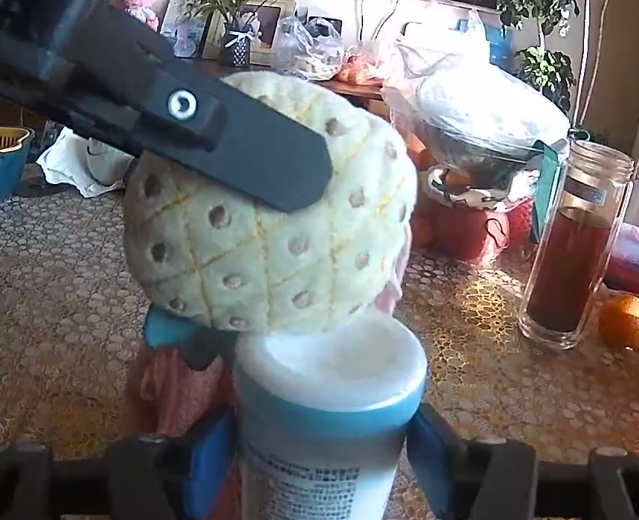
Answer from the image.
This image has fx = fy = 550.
which one is more distant the spot at 123,390 or the spot at 303,408
Answer: the spot at 123,390
Using depth, how far is the spot at 586,433 from the spot at 123,390? Roughly is fine.
Answer: about 33 centimeters
Need depth of the spot at 488,254 from the camera. Roughly is fine.
Answer: about 58 centimeters
Is the spot at 144,14 in front of the spot at 586,433, as seen from the camera? Yes or no?
Answer: no
Camera-to-spot at 27,407 range? Roughly is fine.
Answer: about 31 centimeters
Tell me the distance from the viewpoint to the spot at 6,363. Roughly is fine.
Answer: about 35 centimeters
How far are the spot at 303,408 and the spot at 27,407 from each other? Roughly is fine.
Answer: about 28 centimeters
